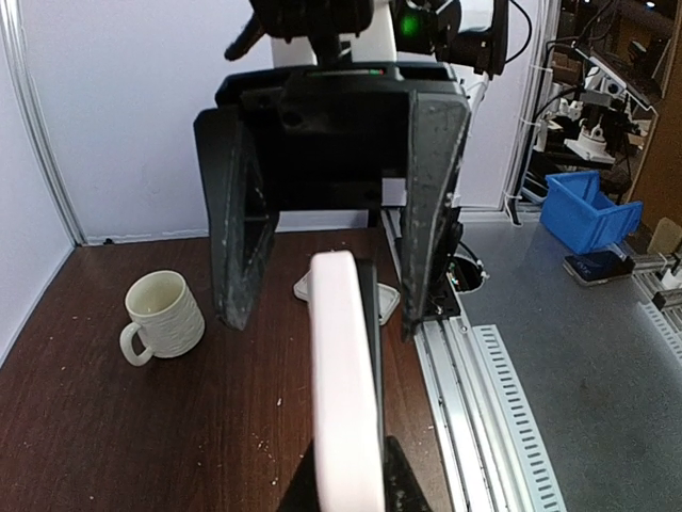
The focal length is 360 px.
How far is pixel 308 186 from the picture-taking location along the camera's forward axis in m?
0.161

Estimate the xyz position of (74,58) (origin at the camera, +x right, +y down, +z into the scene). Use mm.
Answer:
(-531, -399, 465)

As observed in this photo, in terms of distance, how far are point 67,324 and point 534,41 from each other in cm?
98.1

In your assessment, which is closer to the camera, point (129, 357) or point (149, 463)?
point (149, 463)

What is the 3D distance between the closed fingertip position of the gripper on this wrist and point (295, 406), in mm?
342

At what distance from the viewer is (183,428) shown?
37.4cm

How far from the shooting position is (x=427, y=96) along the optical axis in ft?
0.373

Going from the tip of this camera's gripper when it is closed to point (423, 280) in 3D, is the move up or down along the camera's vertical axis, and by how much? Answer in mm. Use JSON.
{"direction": "up", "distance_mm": 49}

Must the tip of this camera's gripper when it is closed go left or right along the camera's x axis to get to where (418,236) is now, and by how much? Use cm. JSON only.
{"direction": "right", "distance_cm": 1.9}

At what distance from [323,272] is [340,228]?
61.5 centimetres

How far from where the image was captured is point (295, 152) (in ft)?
0.485

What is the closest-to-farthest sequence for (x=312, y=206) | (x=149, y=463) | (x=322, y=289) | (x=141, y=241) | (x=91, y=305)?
(x=322, y=289), (x=312, y=206), (x=149, y=463), (x=91, y=305), (x=141, y=241)

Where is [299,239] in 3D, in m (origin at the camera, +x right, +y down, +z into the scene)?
(-0.096, -0.051, 0.672)

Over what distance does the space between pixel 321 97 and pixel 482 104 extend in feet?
1.995

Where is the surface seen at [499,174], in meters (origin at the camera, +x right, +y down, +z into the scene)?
(0.318, -0.197, 0.707)

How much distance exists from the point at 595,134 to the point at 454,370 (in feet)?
3.536

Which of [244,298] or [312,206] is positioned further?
[312,206]

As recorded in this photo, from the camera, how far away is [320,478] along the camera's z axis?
0.189 feet

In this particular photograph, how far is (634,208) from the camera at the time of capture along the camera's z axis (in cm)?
61.1

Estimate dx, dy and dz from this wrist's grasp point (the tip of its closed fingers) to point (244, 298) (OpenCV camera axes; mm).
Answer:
(-37, -42, 23)

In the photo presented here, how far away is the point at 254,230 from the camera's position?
139 millimetres

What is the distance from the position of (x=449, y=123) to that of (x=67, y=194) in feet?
2.882

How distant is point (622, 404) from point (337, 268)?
518mm

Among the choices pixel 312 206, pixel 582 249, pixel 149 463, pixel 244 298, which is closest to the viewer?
pixel 244 298

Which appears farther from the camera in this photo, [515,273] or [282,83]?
[515,273]

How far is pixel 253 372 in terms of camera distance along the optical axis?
0.444 meters

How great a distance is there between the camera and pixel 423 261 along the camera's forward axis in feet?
0.343
